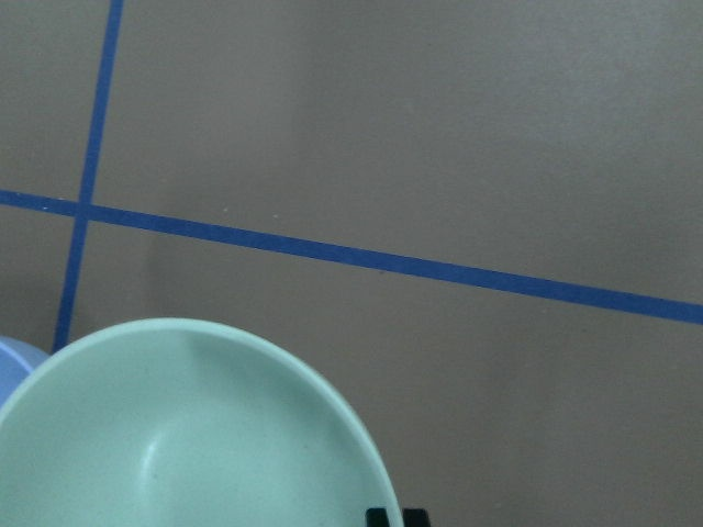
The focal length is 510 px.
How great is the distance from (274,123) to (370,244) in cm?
9.6

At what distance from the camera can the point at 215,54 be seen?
1.048ft

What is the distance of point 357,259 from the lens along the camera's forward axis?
0.968 ft

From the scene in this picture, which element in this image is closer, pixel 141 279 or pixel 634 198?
pixel 634 198

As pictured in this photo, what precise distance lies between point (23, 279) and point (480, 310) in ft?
0.974

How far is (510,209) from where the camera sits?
28.0cm

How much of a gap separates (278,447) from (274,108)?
0.205 m

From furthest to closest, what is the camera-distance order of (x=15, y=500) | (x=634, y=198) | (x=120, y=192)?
1. (x=120, y=192)
2. (x=634, y=198)
3. (x=15, y=500)

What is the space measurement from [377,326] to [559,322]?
3.89 inches

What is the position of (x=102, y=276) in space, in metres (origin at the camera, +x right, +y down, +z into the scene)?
(-0.161, 0.009, 0.327)

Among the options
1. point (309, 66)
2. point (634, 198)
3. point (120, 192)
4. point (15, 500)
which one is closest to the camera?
point (15, 500)

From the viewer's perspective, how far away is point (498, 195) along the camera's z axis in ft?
0.923

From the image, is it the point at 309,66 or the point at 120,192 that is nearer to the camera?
the point at 309,66

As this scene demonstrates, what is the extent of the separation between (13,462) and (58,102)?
0.846 feet

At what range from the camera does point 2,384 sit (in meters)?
0.319

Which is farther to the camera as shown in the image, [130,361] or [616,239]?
[616,239]

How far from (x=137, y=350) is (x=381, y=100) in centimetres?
19.6

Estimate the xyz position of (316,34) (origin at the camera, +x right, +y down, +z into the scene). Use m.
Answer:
(-0.021, -0.138, 0.307)

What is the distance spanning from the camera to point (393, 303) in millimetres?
289

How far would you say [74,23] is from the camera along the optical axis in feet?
1.119

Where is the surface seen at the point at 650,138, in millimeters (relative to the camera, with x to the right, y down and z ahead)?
(158, -65, 268)

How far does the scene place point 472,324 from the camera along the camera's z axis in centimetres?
28.0

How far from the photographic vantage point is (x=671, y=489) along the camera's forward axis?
25.7cm
